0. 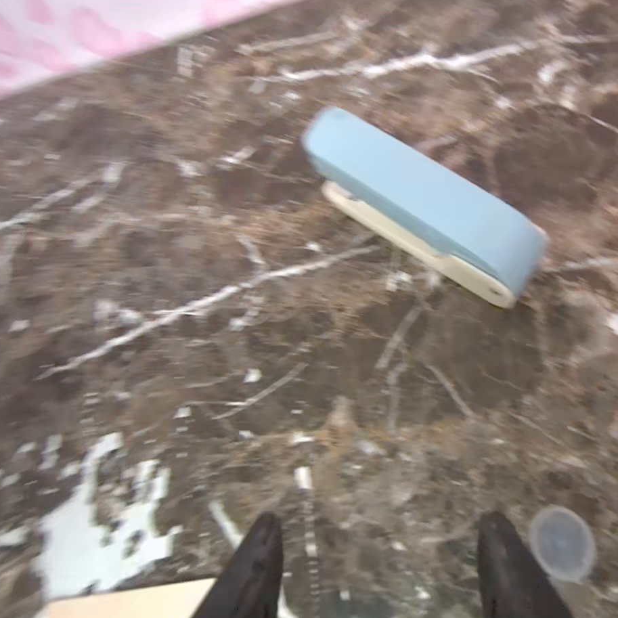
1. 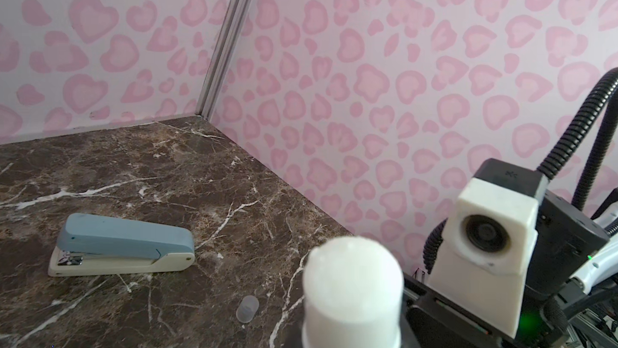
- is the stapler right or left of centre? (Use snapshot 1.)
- left
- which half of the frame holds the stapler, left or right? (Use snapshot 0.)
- right
